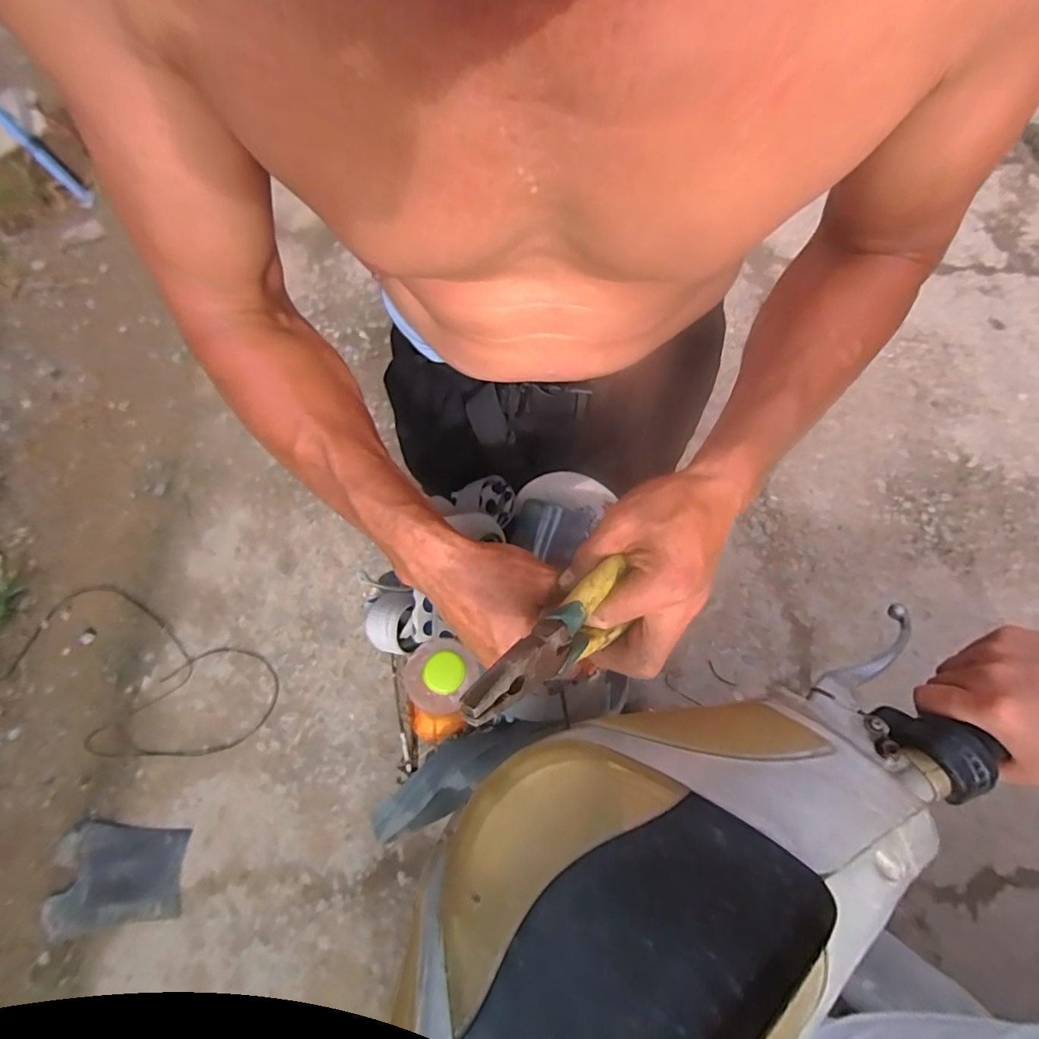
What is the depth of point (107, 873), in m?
1.115
